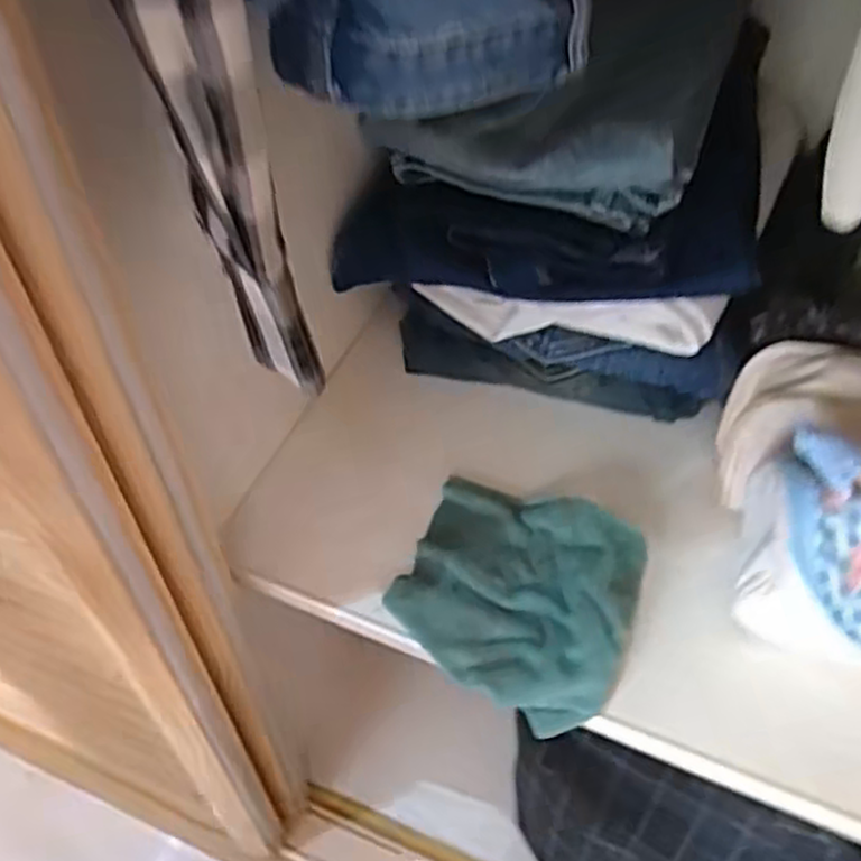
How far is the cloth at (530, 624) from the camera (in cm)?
56.6
